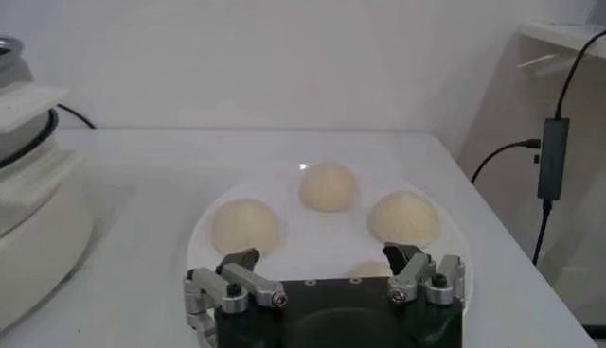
Question: please estimate depth for the point at (256,26)
In m, please. No need to be exact. Number only.
Answer: 0.55

Question: Which one is farther, camera-wise: the point at (94,217) or the point at (487,149)?
Answer: point at (487,149)

Question: Pick the farther one: the point at (573,43) or the point at (516,110).
Answer: point at (516,110)

Question: What's the distance to the point at (504,281) from the camera position? In m, please. No need to be exact. Number only.
Answer: 0.35

Question: what depth is the point at (447,125) at
In m, please. No need to be exact. Number only.
Answer: 0.66

Question: Length of the straight line joining the point at (504,281) and the point at (94,217)? In m, please. No need to be exact. Number only.
Answer: 0.52

